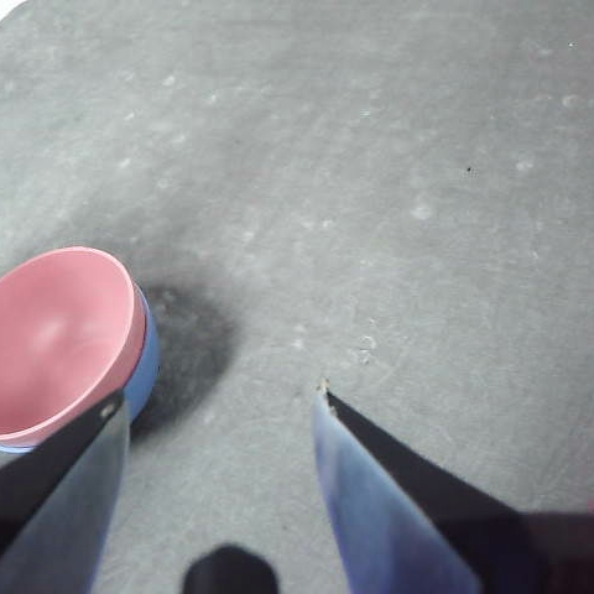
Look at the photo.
<question>Where does the red bowl at (45, 340) sit laterally compared with the fingertips? A rough figure will do.</question>
<answer>Roughly 14 cm left for the red bowl at (45, 340).</answer>
<question>The red bowl at (45, 340): how far in front of the fingers, along the direction the hand points? A rough figure will do.</question>
<answer>Around 29 cm to go.</answer>
